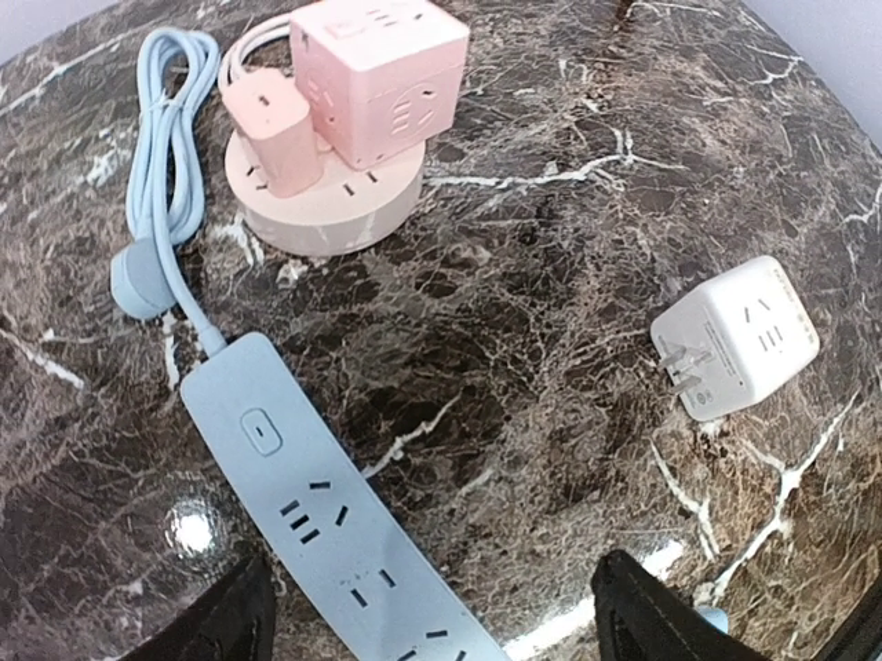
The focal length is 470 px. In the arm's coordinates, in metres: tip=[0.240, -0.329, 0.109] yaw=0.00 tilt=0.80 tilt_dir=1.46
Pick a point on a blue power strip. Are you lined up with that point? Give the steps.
Blue power strip: pixel (317, 525)
Spot straight below the gripper: (419, 555)
Offset right in the image ≈ -0.036 m
Offset up in the image ≈ 0.011 m
Image right, in the arm's axes = (cos(yaw), sin(yaw)) = (cos(0.00), sin(0.00)) = (1.000, 0.000)
Image up, in the arm's axes = (-sin(yaw), cos(yaw)) = (0.000, 1.000)
Move = offset right × image right + offset up × image up = -0.036 × (1.000, 0.000) + 0.011 × (0.000, 1.000) = (-0.036, 0.011) m
New position = tip + move = (0.240, -0.329) + (-0.036, 0.011) = (0.204, -0.318) m
Length of the move = √((-0.036)² + 0.011²) = 0.038 m
Lined up (within 0.02 m)? 0.038 ≥ 0.02, so no
